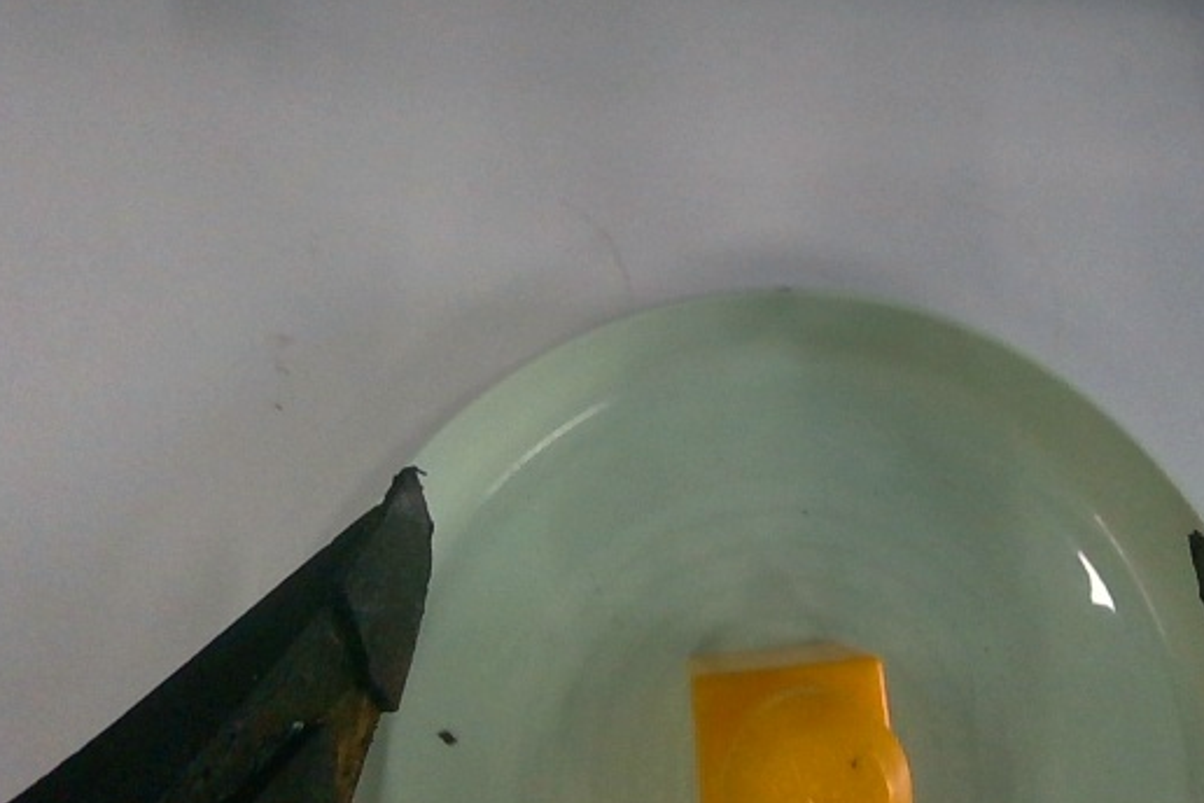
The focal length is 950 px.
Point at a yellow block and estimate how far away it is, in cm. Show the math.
Pixel: (806, 780)
Opposite edges: (699, 766), (901, 753)
Size in pixels = √((901 − 699)² + (766 − 753)²) = 202 px
Real size ≈ 2.7 cm
Depth = focal length × real size / size in pixels = 950 × 2.7 / 202 = 12.7 cm
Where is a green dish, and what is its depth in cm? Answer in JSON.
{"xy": [759, 470], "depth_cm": 18.6}
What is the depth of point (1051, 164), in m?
0.215
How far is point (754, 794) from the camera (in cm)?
12.5
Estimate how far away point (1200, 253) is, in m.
0.213
